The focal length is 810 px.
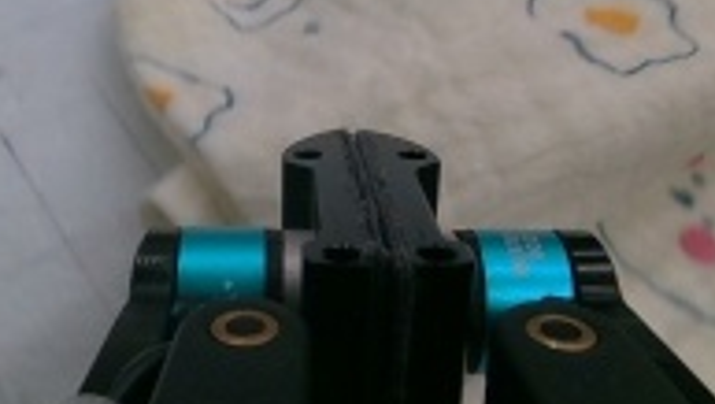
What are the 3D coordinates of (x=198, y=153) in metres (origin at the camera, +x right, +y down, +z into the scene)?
(-0.025, -0.008, 0.124)

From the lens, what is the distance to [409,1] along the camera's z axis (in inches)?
6.16

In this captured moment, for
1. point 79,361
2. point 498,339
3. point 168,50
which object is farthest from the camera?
point 168,50

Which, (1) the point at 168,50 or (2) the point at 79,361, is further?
(1) the point at 168,50

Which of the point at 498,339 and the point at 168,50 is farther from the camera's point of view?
the point at 168,50

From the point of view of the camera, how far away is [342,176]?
0.095 m

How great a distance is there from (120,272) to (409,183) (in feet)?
0.189

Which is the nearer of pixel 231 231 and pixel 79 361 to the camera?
pixel 231 231

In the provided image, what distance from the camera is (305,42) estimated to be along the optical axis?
0.149 meters

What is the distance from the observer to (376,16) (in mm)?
154

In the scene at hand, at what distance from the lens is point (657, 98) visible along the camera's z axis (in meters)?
0.141

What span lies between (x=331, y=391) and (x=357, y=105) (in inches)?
2.60

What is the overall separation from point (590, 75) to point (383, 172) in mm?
61

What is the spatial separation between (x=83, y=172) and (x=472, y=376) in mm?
80

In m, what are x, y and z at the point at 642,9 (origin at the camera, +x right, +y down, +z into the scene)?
(0.054, -0.037, 0.157)

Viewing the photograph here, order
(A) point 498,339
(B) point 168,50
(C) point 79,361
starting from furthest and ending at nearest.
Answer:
(B) point 168,50, (C) point 79,361, (A) point 498,339

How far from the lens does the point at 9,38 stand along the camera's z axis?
5.69 inches

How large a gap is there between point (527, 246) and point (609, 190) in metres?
0.065

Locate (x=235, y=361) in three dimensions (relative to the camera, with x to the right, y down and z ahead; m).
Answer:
(-0.010, 0.013, 0.066)

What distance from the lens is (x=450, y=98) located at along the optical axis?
0.137 m

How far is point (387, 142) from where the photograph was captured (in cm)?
10.5

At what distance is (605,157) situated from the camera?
0.456 feet
